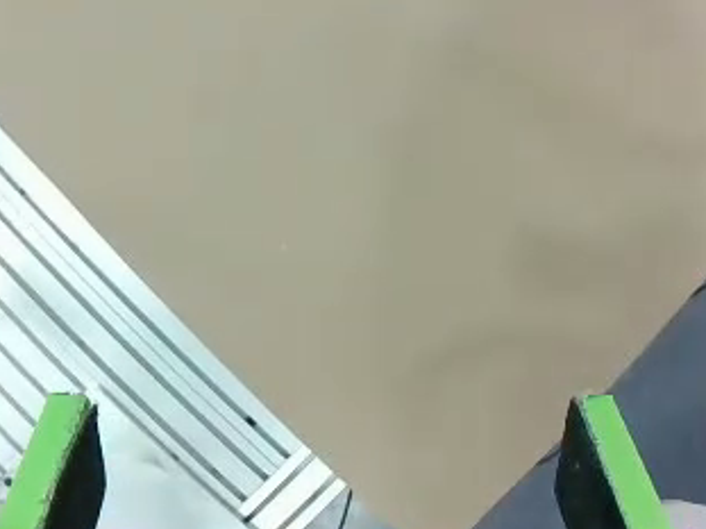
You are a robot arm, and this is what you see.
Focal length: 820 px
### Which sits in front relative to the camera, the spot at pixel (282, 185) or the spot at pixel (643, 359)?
the spot at pixel (282, 185)

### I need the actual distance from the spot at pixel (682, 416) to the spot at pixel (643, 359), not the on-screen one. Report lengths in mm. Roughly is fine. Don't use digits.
one hundred sixty-four millimetres

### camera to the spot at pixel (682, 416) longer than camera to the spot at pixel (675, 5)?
yep

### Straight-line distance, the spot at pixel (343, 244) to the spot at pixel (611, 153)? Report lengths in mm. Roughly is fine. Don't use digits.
two hundred thirty-six millimetres

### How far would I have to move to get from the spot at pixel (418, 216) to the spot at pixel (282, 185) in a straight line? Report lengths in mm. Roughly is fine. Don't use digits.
one hundred eight millimetres

